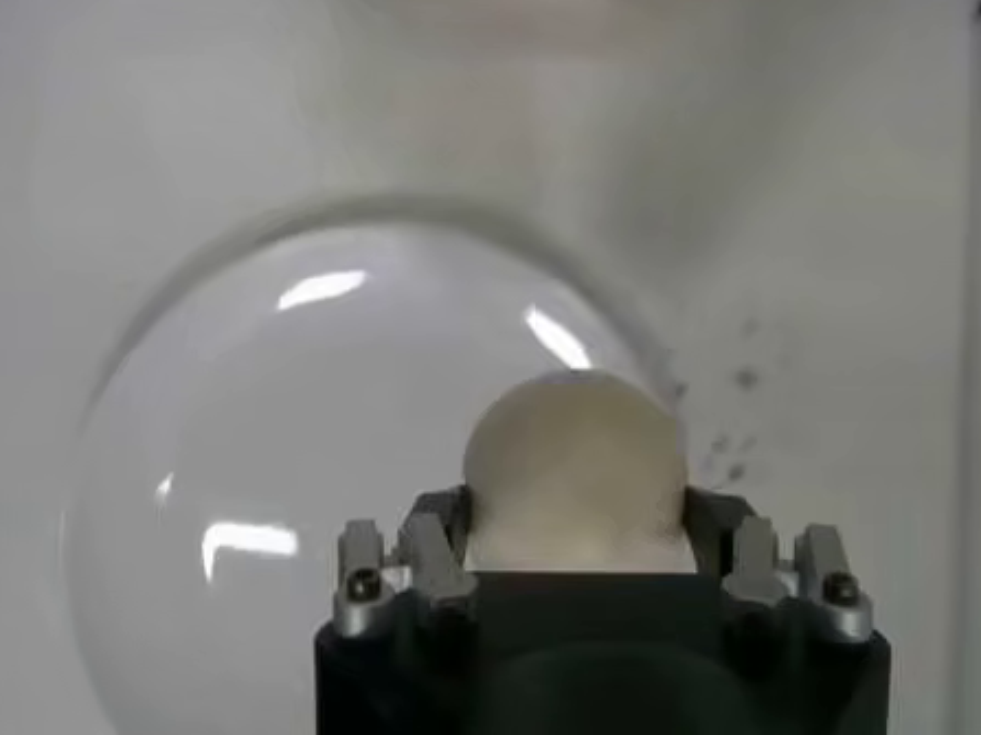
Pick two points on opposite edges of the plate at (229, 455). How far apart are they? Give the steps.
Physical size ≈ 28.2 cm
Opposite edges: (95, 670), (497, 247)
Size in pixels = √((497 - 95)² + (670 - 247)²) = 584 px
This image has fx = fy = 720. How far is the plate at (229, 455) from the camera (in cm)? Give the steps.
Depth = focal length · physical size / size in pixels = 720 · 28.2 / 584 = 34.8 cm
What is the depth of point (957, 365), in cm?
42.2
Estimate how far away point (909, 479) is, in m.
0.415
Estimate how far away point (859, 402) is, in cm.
41.2
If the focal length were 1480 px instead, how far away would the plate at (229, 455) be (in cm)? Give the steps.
Depth = focal length · physical size / size in pixels = 1480 · 28.2 / 584 = 71.5 cm
